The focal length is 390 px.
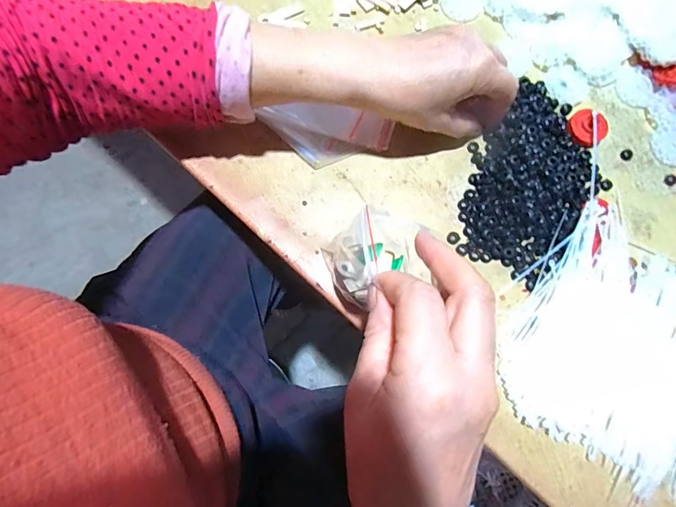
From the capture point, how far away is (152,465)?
0.802 feet

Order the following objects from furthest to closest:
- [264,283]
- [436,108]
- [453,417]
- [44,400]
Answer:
[264,283]
[436,108]
[44,400]
[453,417]

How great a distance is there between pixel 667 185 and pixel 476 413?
12.75 inches

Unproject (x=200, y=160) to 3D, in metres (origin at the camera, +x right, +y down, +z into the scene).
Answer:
(-0.117, -0.080, 0.336)

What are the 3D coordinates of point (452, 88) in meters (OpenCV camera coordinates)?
(0.081, -0.117, 0.279)

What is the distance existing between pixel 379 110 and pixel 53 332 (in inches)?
10.14

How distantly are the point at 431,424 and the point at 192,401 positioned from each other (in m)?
0.256

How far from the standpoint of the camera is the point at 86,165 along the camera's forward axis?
1070 mm

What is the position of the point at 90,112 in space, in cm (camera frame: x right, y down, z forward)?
(-17.1, -9.8, 27.3)

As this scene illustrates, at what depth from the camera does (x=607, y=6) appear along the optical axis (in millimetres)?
367

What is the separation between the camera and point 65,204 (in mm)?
1059

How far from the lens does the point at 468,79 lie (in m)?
0.277

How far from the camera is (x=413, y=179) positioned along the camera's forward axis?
0.342 m

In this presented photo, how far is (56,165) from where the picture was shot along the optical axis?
1.049 meters

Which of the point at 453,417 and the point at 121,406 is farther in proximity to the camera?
the point at 121,406

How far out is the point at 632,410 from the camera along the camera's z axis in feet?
0.960

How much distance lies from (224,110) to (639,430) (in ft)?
1.263

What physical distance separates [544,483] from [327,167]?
292 millimetres

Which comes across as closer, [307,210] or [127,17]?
[127,17]

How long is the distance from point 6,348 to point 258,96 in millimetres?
212

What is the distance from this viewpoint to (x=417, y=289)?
7.26 inches

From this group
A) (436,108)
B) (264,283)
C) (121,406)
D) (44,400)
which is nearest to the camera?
(44,400)

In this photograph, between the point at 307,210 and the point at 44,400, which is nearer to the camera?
the point at 44,400
